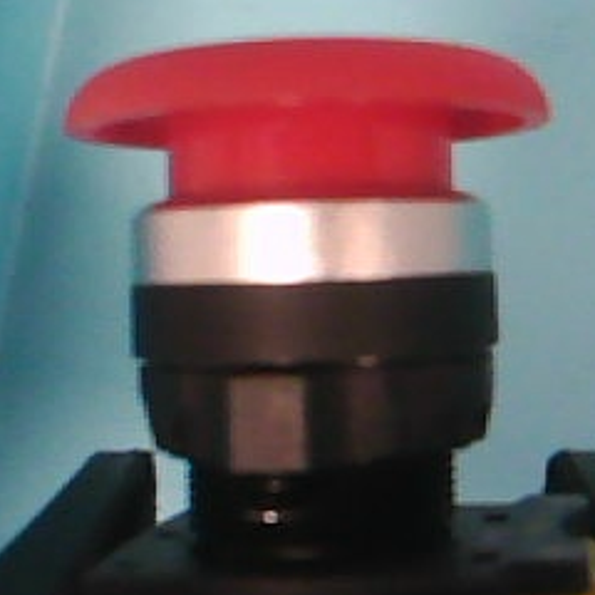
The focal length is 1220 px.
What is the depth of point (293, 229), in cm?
9.2
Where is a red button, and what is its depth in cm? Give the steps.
Position in the image: (261, 120)
Edges: (68, 125), (546, 112)
Size in the image = √((546 − 68)² + (125 − 112)²) = 478 px
Actual size ≈ 4.0 cm
Depth = focal length × actual size ÷ size in the image = 1220 × 4.0 ÷ 478 = 10.2 cm
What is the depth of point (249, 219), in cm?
9.2
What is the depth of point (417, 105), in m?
0.096
